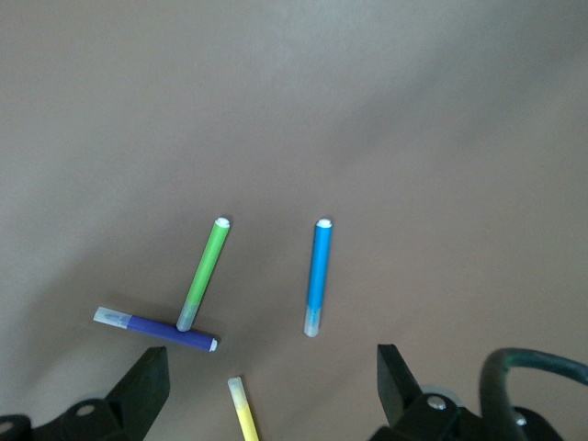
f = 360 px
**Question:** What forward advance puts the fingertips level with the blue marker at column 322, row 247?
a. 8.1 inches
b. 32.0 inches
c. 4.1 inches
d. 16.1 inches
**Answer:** a. 8.1 inches

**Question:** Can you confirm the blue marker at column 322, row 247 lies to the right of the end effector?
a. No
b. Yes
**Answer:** b. Yes

